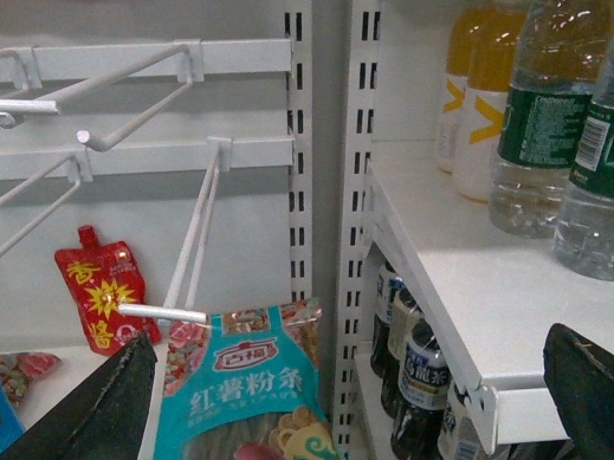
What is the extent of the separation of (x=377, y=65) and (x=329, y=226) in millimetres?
207

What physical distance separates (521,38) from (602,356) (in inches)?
12.62

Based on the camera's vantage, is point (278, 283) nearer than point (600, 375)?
No

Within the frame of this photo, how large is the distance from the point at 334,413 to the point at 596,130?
23.80 inches

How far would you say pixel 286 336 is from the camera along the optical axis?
580 millimetres

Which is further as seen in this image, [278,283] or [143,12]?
[278,283]

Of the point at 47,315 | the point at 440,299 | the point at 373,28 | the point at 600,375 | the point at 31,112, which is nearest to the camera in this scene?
the point at 600,375

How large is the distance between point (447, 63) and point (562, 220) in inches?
8.30

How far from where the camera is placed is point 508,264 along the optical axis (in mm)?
357

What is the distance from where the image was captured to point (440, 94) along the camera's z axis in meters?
0.53

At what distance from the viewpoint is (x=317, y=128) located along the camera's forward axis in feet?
1.82

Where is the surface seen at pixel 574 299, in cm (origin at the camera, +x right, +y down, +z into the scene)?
(17.8, 4.7, 31.6)

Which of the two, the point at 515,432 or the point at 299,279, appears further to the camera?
the point at 299,279

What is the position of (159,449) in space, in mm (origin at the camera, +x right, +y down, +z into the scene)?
(-145, 218, 461)

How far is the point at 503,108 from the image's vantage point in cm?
39.9

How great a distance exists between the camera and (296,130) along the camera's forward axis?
1.785 ft

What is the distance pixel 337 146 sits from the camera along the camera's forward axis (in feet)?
1.88

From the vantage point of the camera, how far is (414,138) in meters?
0.55

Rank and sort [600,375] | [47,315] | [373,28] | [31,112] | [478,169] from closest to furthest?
[600,375], [31,112], [478,169], [373,28], [47,315]

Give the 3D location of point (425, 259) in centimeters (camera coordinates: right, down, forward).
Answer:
(9.0, 2.3, 36.4)

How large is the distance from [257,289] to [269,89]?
25.8 centimetres

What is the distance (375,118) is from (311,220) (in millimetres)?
146

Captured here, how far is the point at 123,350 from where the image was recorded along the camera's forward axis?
0.294ft
